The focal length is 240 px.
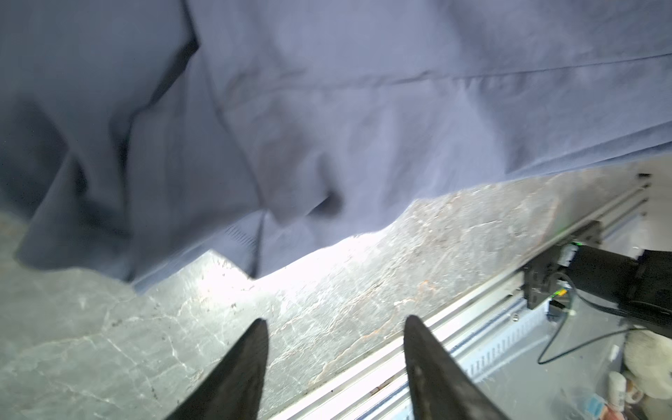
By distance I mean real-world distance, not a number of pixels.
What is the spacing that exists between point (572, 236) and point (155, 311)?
0.517 metres

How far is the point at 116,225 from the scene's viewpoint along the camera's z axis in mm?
129

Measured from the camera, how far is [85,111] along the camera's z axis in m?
0.111

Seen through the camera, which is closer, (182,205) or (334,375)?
(182,205)

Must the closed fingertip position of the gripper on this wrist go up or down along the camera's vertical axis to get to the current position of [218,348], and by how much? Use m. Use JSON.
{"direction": "down", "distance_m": 0.051}

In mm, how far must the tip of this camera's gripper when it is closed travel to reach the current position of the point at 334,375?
166

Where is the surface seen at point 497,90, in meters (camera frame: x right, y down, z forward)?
(0.110, -0.072, 0.161)

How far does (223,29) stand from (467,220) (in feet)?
0.888

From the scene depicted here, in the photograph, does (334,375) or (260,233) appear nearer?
(260,233)

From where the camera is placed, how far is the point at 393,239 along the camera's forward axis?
0.226 m

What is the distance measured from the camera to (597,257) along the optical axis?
32.5 cm

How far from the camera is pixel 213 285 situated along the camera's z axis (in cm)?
16.8

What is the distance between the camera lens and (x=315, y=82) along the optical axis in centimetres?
12.4

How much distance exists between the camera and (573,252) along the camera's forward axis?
1.124 feet

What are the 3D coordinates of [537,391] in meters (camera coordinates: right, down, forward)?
(0.340, 0.297, 0.396)

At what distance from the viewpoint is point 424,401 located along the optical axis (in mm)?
78

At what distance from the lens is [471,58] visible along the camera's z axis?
0.153 m

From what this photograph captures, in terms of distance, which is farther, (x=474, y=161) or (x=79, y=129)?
(x=474, y=161)

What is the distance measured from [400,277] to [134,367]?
219 mm

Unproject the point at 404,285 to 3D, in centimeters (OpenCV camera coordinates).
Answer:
(7.1, 7.9, 24.3)

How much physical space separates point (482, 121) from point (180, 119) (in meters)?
0.193

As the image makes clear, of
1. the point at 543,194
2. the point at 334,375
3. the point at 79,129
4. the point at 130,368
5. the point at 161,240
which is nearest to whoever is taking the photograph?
the point at 79,129

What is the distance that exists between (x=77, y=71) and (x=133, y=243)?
81 mm

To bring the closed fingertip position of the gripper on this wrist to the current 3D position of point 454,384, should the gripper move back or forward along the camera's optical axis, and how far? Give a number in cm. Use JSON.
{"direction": "back", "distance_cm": 3.3}

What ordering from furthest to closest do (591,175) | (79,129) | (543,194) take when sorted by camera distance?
(591,175)
(543,194)
(79,129)

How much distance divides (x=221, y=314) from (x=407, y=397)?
23.2 cm

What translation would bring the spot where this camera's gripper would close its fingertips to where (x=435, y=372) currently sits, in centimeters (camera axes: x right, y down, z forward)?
(2.9, -0.6, -2.8)
